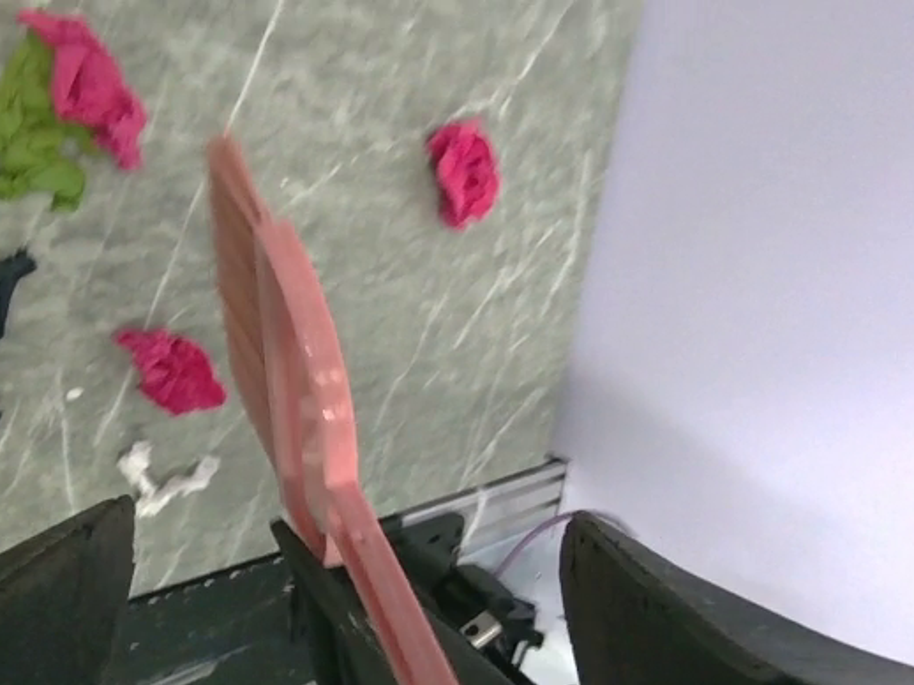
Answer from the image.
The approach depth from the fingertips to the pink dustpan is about 2.5 in.
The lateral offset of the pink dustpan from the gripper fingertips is 0.7 in to the left.
